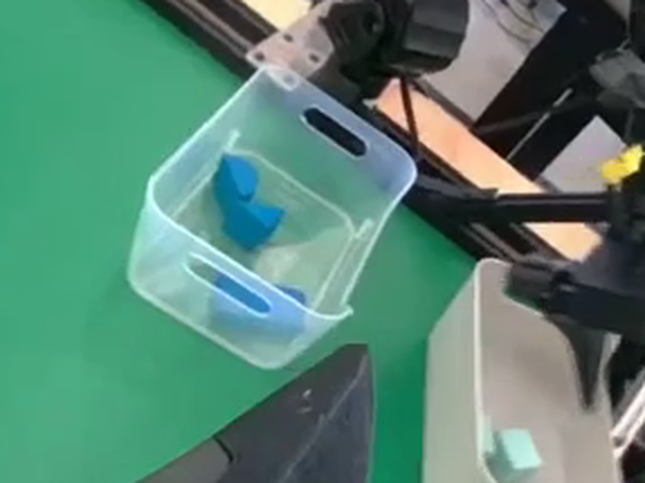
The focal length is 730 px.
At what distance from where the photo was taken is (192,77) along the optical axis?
0.633 m

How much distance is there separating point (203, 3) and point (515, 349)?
0.415 meters

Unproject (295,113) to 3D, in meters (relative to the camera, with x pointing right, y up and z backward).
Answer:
(-0.018, 0.099, -0.578)

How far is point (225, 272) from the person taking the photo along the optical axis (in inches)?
17.11

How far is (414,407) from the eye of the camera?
52.0 centimetres

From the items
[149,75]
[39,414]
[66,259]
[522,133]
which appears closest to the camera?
[39,414]

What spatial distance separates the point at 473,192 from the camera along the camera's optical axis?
650 mm

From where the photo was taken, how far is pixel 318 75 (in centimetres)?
64.4

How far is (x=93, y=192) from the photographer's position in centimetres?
51.6

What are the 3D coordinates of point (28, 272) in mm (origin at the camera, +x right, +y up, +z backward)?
(-168, -19, -458)

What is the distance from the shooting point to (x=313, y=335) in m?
0.450

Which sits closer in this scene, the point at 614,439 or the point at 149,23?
the point at 614,439

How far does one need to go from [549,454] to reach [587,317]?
179mm

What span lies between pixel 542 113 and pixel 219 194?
0.606 metres

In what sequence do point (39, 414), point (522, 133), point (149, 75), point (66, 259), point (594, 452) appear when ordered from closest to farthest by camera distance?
point (39, 414), point (66, 259), point (594, 452), point (149, 75), point (522, 133)

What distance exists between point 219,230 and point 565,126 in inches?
25.75

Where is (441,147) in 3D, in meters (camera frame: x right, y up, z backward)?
(0.123, 0.096, -0.737)

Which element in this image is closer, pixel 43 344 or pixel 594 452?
pixel 43 344

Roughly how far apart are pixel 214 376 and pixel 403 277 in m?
0.195

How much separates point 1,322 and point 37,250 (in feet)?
0.179

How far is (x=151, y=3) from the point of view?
665 mm

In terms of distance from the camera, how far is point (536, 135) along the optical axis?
1027 millimetres
